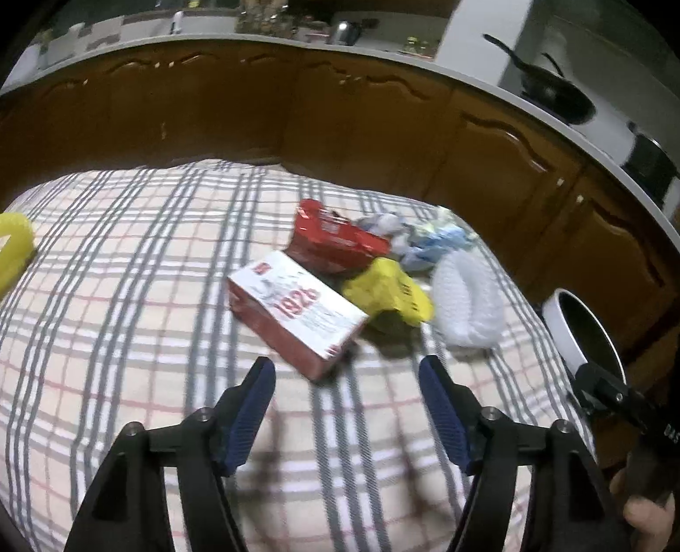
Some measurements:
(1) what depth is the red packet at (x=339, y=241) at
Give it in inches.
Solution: about 8.4 inches
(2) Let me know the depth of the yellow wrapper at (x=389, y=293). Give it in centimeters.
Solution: about 18.4 centimeters
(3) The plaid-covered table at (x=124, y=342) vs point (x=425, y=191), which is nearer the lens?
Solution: the plaid-covered table at (x=124, y=342)
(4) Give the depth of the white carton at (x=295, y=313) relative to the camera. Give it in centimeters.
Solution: about 16.7 centimeters
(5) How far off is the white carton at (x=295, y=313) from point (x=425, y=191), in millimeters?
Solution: about 837 millimeters
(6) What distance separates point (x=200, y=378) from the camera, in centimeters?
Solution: about 14.7 centimeters
